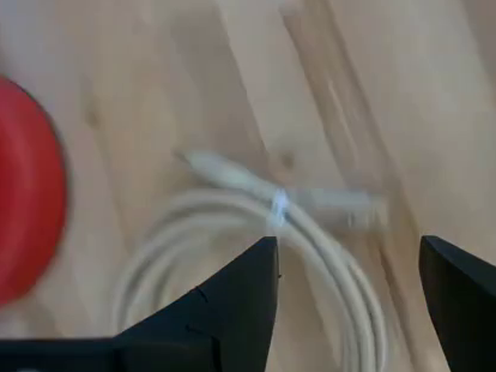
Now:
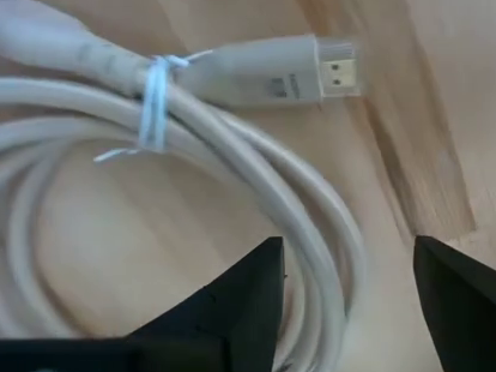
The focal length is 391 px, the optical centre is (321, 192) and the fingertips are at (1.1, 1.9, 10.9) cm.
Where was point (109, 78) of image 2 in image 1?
[257, 193]
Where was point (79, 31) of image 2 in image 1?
[247, 173]
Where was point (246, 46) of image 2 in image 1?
[329, 191]
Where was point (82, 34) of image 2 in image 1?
[248, 174]
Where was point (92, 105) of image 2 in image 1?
[247, 204]
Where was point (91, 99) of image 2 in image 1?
[247, 201]
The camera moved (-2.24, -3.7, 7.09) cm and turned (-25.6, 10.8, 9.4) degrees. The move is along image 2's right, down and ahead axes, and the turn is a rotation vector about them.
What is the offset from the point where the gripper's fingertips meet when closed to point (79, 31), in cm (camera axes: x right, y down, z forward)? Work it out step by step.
In image 1: (247, 173)
Lens distortion: small
With the camera's turn undone = (247, 173) rotated by (25.6, -10.8, -9.4) degrees = (131, -4)
Parallax in x = 131 − 79 = 52 px
Pixels from centre = 131 − 321 = -190 px
Depth = (focal length × move right − pixels from centre × move ahead) / parallax = (391 × (-2.24) − (-190) × 7.09) / 52 = (-875.84 − (-1347.1)) / 52 = 471.26 / 52 = 9.1 cm
Right of the camera = (x − centre x) × depth / focal length = (79 − 321) × 9.1 / 391 = -5.6 cm
Down from the camera = (y − centre y) × depth / focal length = (31 − 192) × 9.1 / 391 = -3.7 cm
Offset = (right, down, depth) − fingertips = (-5.6, -3.7, 9.1) − (1.1, 1.9, 10.9) = (-6.7, -5.6, -1.8) cm
Would the fingertips close on that exact spot? no
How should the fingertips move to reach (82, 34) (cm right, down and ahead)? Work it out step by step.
In image 1: (248, 174)
Lens distortion: small
With the camera's turn undone = (248, 174) rotated by (25.6, -10.8, -9.4) degrees = (133, -2)
Parallax in x = 133 − 82 = 51 px
Pixels from centre = 133 − 321 = -188 px
Depth = (focal length × move right − pixels from centre × move ahead) / parallax = (391 × (-2.24) − (-188) × 7.09) / 51 = (-875.84 − (-1332.92)) / 51 = 457.08 / 51 = 9.0 cm
Right of the camera = (x − centre x) × depth / focal length = (82 − 321) × 9.0 / 391 = -5.5 cm
Down from the camera = (y − centre y) × depth / focal length = (34 − 192) × 9.0 / 391 = -3.6 cm
Offset = (right, down, depth) − fingertips = (-5.5, -3.6, 9.0) − (1.1, 1.9, 10.9) = (-6.6, -5.5, -1.9) cm
Would the fingertips close on that exact spot? no
